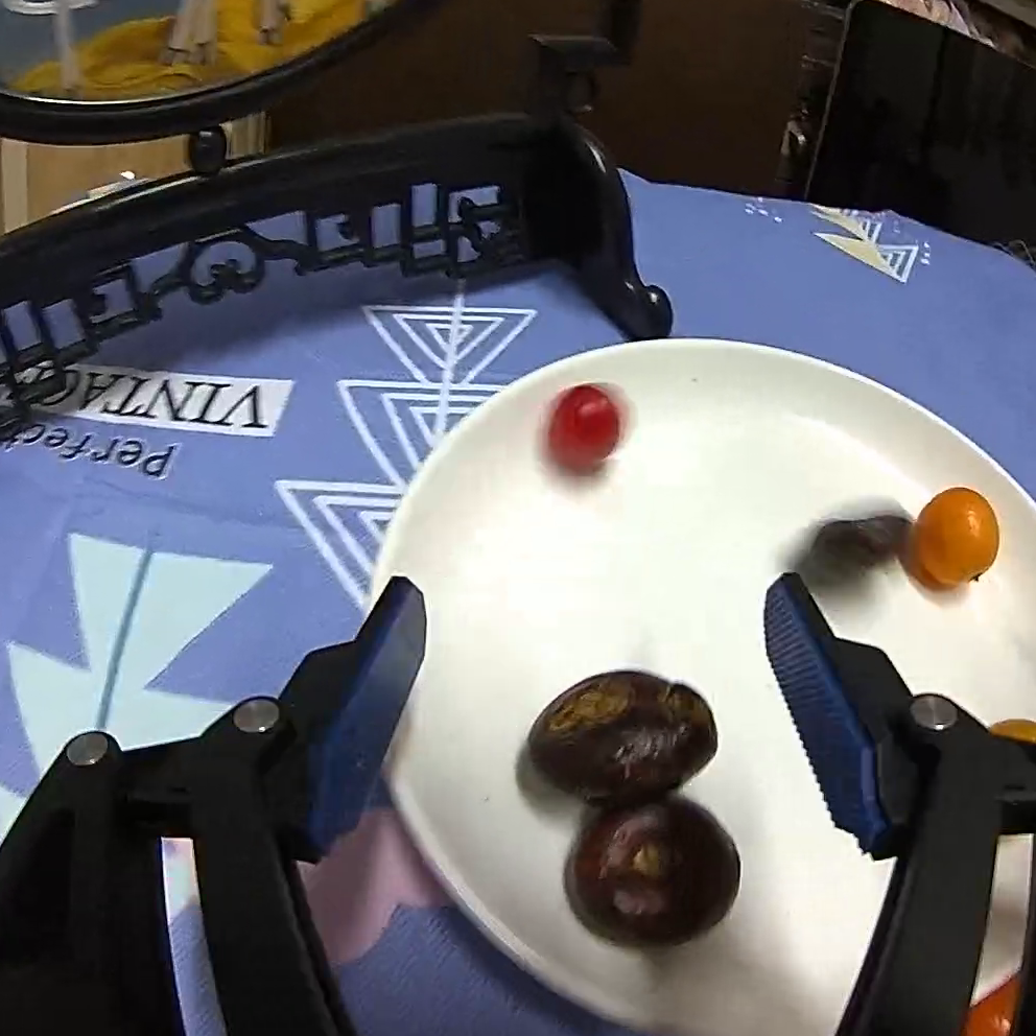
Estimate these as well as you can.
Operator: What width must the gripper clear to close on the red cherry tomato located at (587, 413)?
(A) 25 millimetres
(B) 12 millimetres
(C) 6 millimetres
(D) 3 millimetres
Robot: A
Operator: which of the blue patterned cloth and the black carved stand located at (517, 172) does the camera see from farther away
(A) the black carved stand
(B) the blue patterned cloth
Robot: A
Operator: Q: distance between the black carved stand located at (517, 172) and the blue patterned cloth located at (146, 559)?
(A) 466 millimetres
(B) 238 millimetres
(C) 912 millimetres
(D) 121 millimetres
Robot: B
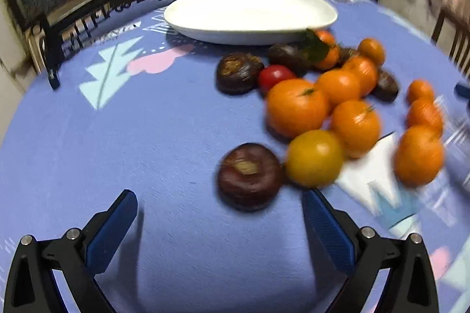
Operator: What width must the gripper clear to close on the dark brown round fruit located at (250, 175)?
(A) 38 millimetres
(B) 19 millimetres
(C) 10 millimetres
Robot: A
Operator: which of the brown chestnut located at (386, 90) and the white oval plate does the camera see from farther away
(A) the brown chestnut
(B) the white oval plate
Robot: B
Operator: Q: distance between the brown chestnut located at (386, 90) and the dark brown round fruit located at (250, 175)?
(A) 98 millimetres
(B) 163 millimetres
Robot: B
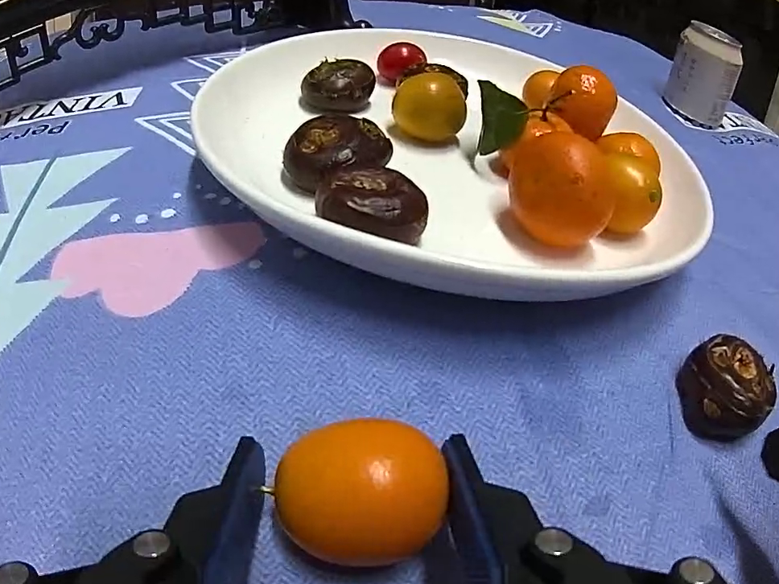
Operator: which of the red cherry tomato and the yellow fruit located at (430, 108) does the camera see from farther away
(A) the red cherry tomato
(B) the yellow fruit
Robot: A
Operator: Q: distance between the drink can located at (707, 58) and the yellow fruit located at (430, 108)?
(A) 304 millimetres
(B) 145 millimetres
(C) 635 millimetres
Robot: A
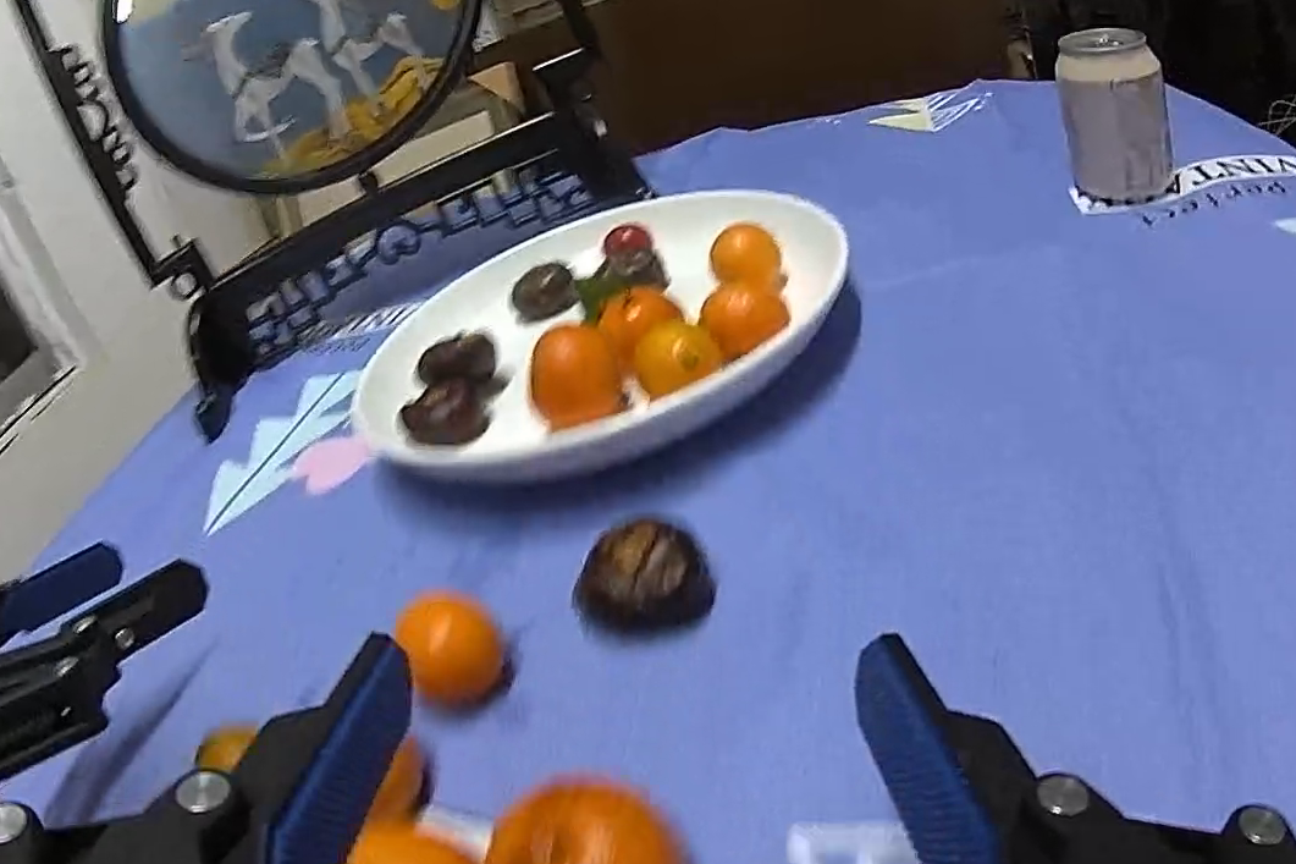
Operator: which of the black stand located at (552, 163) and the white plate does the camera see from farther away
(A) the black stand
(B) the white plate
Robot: A
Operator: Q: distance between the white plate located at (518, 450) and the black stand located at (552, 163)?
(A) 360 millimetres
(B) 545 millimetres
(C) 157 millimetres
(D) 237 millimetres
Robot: A
